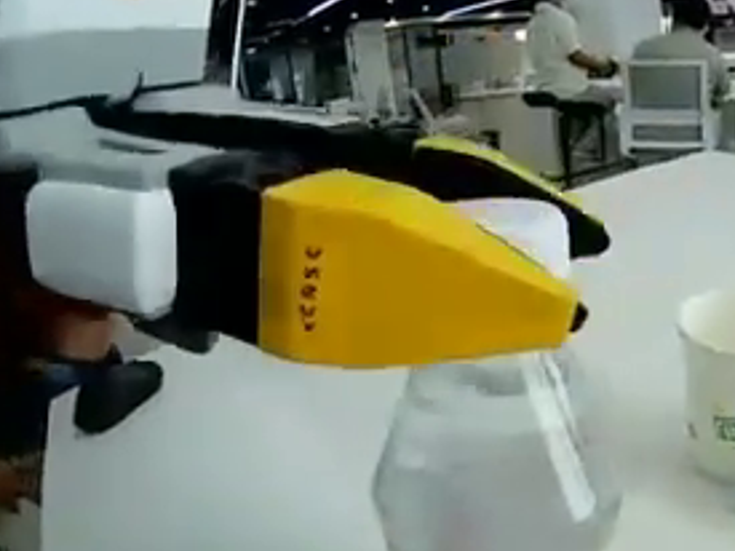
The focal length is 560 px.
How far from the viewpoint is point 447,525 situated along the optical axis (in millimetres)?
104

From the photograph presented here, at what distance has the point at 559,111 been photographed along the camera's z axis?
3.507 m

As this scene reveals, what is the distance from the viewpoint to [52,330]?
13.2 centimetres

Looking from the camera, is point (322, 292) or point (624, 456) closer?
point (322, 292)

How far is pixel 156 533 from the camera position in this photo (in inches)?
12.33

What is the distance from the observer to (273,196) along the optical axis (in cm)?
8.2

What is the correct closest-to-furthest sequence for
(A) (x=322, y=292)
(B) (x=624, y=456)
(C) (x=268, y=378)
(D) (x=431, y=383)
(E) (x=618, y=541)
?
(A) (x=322, y=292) < (D) (x=431, y=383) < (E) (x=618, y=541) < (B) (x=624, y=456) < (C) (x=268, y=378)

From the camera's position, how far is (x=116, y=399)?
474 millimetres

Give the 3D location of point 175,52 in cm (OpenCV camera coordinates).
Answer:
(-5.7, -6.2, 14.4)

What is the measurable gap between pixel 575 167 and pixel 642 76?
1.201 metres

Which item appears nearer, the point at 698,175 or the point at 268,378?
the point at 268,378

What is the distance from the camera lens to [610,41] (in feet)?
15.380

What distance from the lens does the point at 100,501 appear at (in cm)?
36.0

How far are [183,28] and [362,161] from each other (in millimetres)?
69

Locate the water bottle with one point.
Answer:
[498, 530]

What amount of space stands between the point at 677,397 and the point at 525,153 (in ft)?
14.288

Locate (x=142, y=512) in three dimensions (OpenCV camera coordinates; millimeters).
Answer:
(-161, 150, 337)

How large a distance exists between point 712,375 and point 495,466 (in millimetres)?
181
